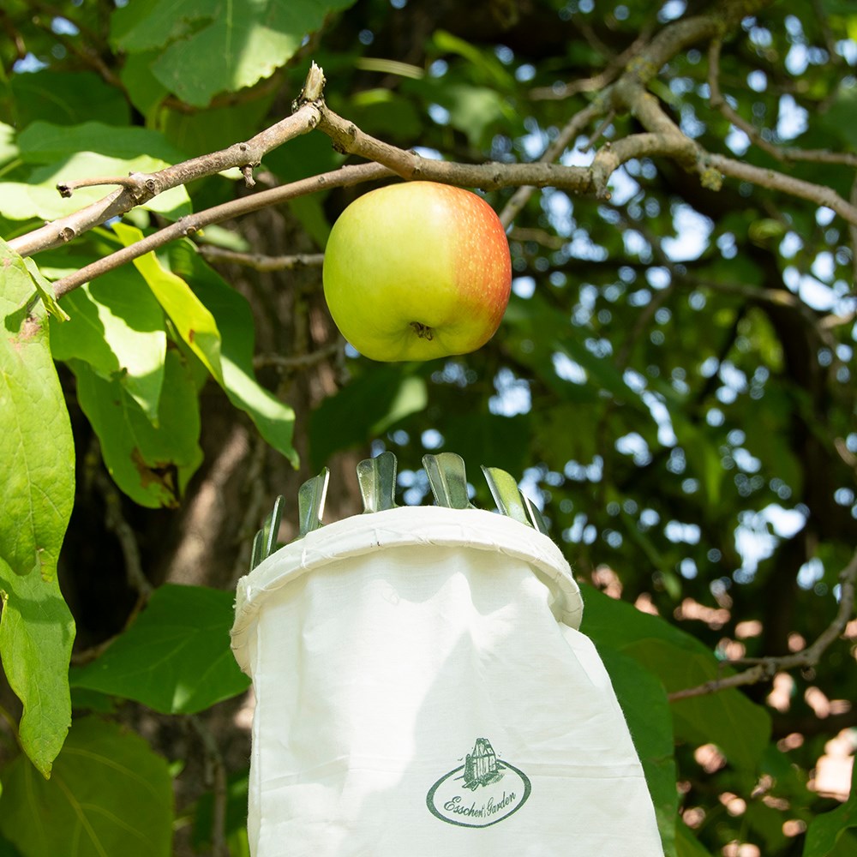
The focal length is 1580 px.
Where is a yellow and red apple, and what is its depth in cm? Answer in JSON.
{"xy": [417, 272], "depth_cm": 63.1}
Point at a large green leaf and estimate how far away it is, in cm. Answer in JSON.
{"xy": [216, 335], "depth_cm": 69.3}
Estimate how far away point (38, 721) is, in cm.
52.1
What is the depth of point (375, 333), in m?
0.656
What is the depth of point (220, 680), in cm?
76.2
